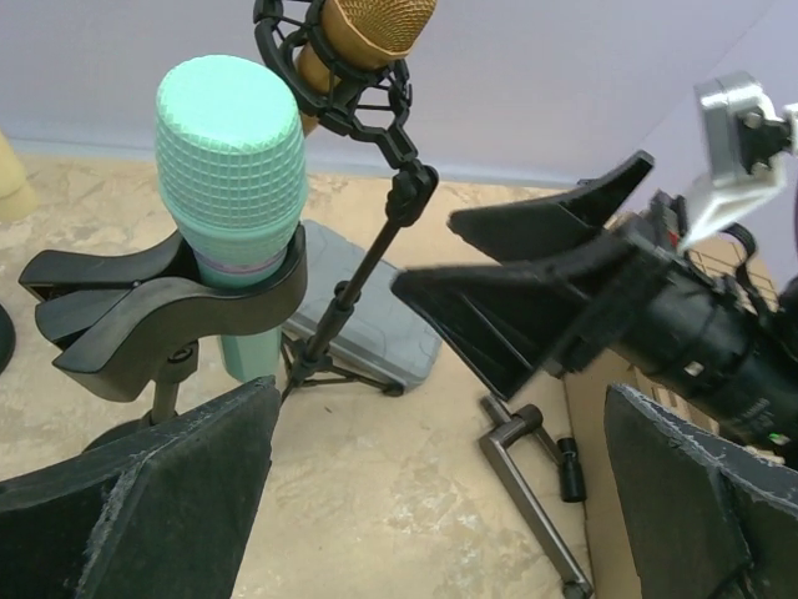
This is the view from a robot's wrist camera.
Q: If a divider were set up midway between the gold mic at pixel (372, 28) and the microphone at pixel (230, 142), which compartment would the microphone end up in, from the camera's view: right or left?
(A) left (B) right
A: (A) left
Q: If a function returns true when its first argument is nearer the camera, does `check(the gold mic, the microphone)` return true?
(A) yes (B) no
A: (B) no
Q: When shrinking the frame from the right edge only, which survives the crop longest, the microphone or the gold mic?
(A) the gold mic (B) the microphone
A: (B) the microphone
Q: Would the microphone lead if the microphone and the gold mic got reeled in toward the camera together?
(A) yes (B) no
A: (A) yes
